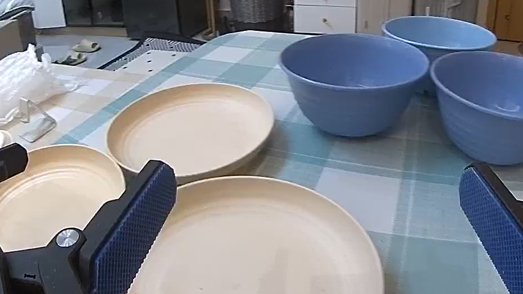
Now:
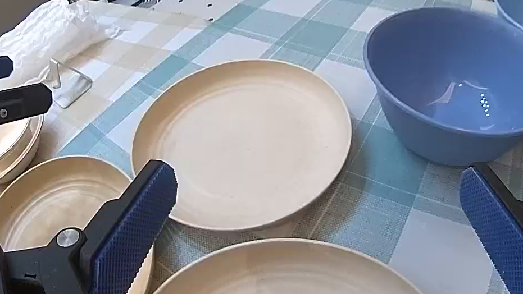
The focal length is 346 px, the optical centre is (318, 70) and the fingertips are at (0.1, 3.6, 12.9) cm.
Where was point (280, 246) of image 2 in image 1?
[225, 183]
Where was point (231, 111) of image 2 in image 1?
[182, 116]
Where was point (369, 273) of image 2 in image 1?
[302, 202]
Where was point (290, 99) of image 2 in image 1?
[226, 109]
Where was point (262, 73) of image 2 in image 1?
[205, 93]
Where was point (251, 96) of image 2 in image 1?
[198, 106]
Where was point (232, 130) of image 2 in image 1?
[183, 127]
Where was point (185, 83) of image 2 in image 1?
[145, 100]
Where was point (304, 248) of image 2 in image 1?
[246, 185]
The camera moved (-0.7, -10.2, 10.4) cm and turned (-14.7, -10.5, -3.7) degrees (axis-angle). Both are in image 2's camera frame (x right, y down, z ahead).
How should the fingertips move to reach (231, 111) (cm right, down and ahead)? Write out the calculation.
Same point in image 1: (182, 116)
Lens distortion: small
With the camera's turn undone = (182, 116) rotated by (14.7, 10.5, 3.7) degrees = (251, 20)
Parallax in y = 20 - 111 = -91 px
Pixels from centre = 20 - 70 = -50 px
Depth = (focal length * move down - pixels from centre * move ahead) / parallax = (346 * (-10.2) - (-50) * 10.4) / (-91) = (-3529.2 - (-520)) / (-91) = -3009.2 / (-91) = 33.1 cm
Right of the camera ~ -8.5 cm
Down from the camera ~ 4.1 cm
From the fingertips = (right, down, depth) - fingertips = (-8.5, 4.1, 33.1) - (0.1, 3.6, 12.9) = (-8.6, 0.5, 20.2) cm
Would closing now pinch that exact spot? no
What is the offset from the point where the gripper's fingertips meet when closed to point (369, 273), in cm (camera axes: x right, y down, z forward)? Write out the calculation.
Same point in image 1: (302, 202)
Lens distortion: too large to triangulate
Depth ~ 20.0 cm
Right of the camera ~ 3.4 cm
Down from the camera ~ 13.6 cm
From the fingertips = (right, down, depth) - fingertips = (3.4, 13.6, 20.0) - (0.1, 3.6, 12.9) = (3.3, 10.0, 7.1) cm
Would closing now pinch that exact spot? no
